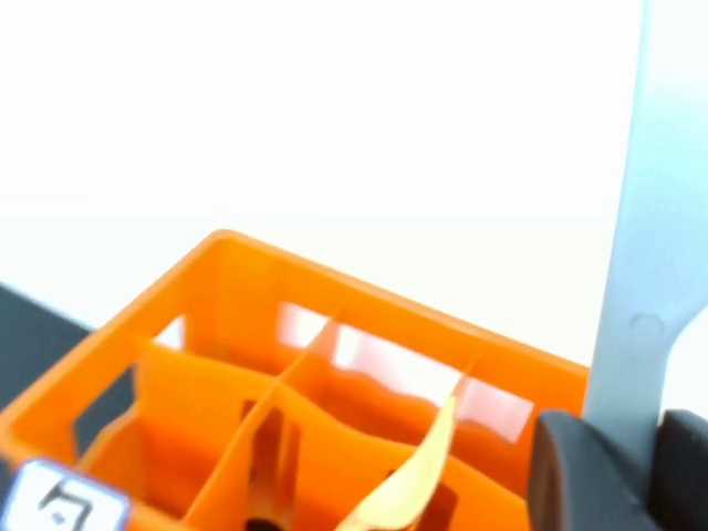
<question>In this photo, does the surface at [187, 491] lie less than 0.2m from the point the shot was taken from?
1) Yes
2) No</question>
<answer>2</answer>
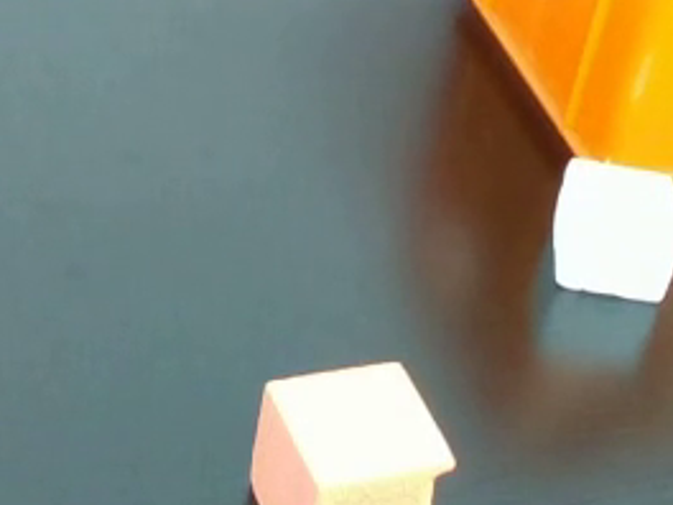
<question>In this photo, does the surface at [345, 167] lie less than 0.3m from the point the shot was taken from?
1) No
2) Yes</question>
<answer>1</answer>
